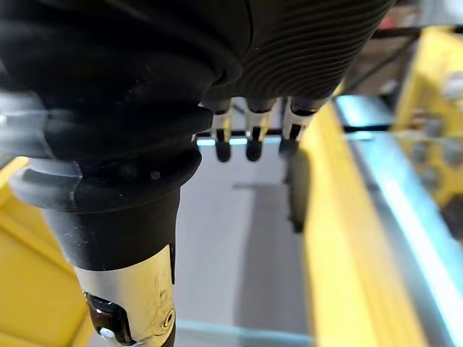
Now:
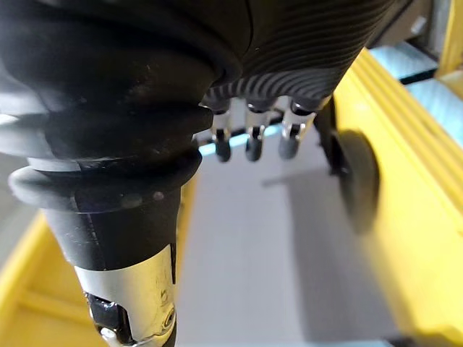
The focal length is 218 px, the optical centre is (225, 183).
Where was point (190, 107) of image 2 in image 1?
on the gripper
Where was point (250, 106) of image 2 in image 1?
on the gripper
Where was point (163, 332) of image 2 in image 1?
on the gripper
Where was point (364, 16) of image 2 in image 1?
on the gripper
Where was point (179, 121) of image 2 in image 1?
on the gripper
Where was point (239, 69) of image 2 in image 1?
on the gripper
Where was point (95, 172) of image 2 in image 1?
on the gripper
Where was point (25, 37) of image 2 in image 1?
on the gripper
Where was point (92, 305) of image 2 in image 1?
on the gripper
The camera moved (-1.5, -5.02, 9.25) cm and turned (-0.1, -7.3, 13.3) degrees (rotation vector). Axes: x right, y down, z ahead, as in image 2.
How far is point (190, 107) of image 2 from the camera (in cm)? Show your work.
In image 1: it moves with the camera, so can't triangulate
Depth by eye ≈ 6.4 cm
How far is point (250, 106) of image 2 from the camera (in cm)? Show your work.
In image 1: it moves with the camera, so can't triangulate
Depth by eye ≈ 15.4 cm
